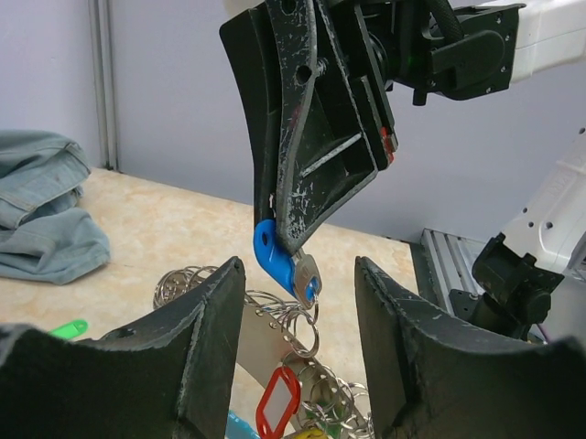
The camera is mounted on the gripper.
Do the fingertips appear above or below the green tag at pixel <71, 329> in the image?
Above
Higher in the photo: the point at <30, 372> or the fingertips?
The fingertips
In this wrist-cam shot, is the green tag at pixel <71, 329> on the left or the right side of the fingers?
Left
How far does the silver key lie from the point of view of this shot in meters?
Around 0.160 metres
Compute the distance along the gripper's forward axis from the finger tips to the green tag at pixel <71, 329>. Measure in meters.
Around 0.077 metres
